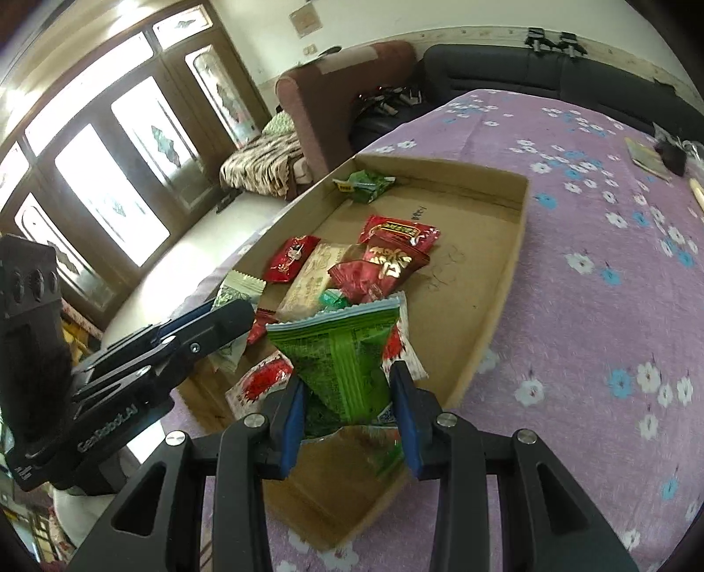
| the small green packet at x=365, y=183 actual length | 0.058m |
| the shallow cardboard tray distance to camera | 0.149m |
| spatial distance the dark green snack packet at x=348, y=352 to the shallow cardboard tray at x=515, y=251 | 0.128m |
